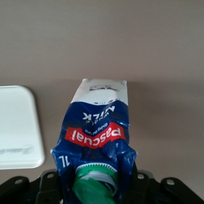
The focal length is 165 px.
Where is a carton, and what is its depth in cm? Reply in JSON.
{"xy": [96, 123], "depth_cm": 13.8}
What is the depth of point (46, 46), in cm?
34.8
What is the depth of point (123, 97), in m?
0.173
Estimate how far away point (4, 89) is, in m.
0.370
